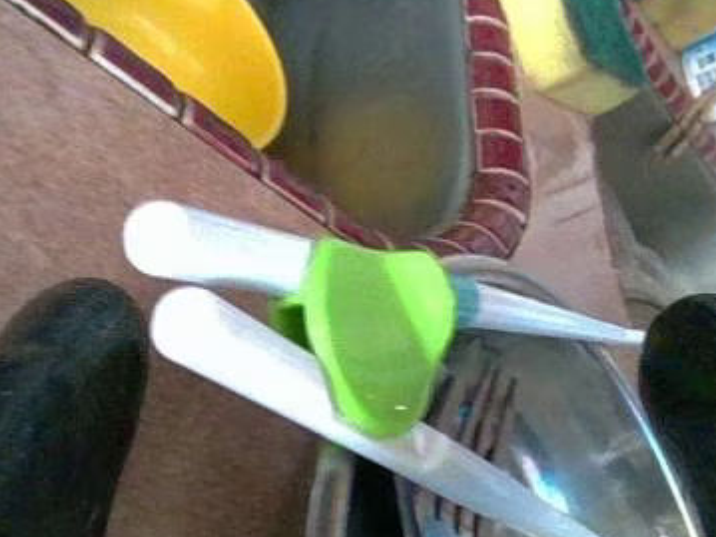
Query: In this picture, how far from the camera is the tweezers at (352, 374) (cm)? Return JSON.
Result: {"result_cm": 10}
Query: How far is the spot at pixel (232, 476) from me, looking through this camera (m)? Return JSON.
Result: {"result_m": 0.13}
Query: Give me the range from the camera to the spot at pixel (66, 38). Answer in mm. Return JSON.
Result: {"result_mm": 133}
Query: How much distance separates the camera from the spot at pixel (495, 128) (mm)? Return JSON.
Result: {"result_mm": 289}
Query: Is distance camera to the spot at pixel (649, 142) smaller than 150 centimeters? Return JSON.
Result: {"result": true}
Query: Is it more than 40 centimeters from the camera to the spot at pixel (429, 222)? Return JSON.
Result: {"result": false}
